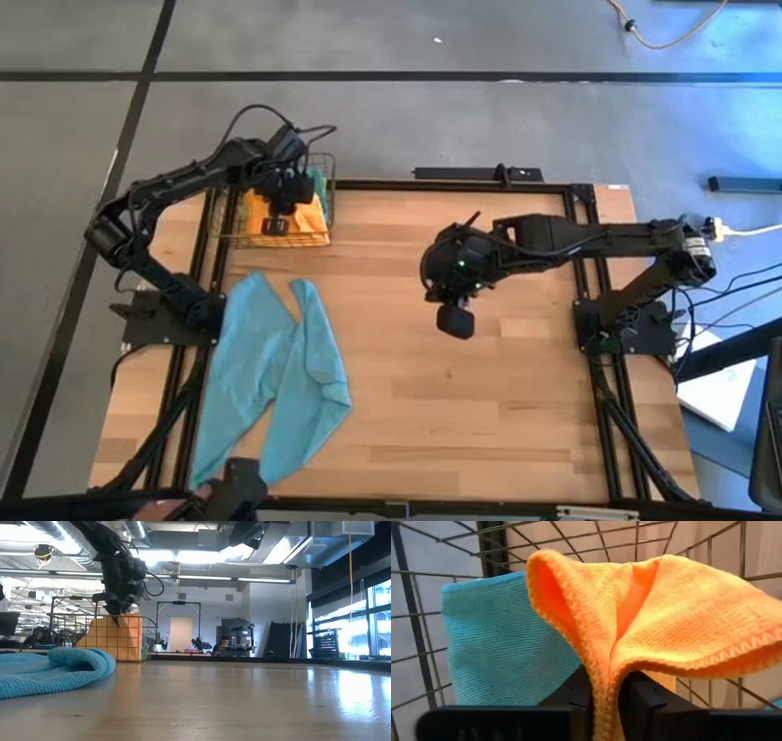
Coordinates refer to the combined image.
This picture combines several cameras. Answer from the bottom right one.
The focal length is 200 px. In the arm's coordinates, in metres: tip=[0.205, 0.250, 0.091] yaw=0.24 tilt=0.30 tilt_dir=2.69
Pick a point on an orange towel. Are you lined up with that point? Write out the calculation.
Orange towel: at (601, 683)
Spot straight below the gripper: (606, 666)
Error right in the image ≈ 0.003 m
Error up in the image ≈ 0.005 m (as if seen from straight overhead; perspective puts the point's pixel below the landing spot)
Image right, in the arm's axes = (cos(yaw), sin(yaw)) = (cos(0.24), sin(0.24)) = (0.971, 0.238)
Image up, in the arm's axes = (-sin(yaw), cos(yaw)) = (-0.238, 0.971)
Move = error right × image right + error up × image up = 0.003 × (0.971, 0.238) + 0.005 × (-0.238, 0.971) = (0.002, 0.006) m
New position = tip + move = (0.205, 0.250) + (0.002, 0.006) = (0.207, 0.256) m
Distance to move = √(0.002² + 0.006²) = 0.006 m
Lined up (within 0.02 m)? 0.006 < 0.02, so yes
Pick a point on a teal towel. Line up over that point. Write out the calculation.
Teal towel: at (501, 643)
Spot straight below the gripper: (606, 666)
Error right in the image ≈ -0.078 m
Error up in the image ≈ 0.007 m
Image right, in the arm's axes = (cos(yaw), sin(yaw)) = (cos(0.24), sin(0.24)) = (0.971, 0.238)
Image up, in the arm's axes = (-sin(yaw), cos(yaw)) = (-0.238, 0.971)
Move = error right × image right + error up × image up = -0.078 × (0.971, 0.238) + 0.007 × (-0.238, 0.971) = (-0.077, -0.012) m
New position = tip + move = (0.205, 0.250) + (-0.077, -0.012) = (0.128, 0.238) m
Distance to move = √((-0.077)² + (-0.012)²) = 0.078 m
Lined up before moving (within 0.02 m)? 0.078 ≥ 0.02, so no
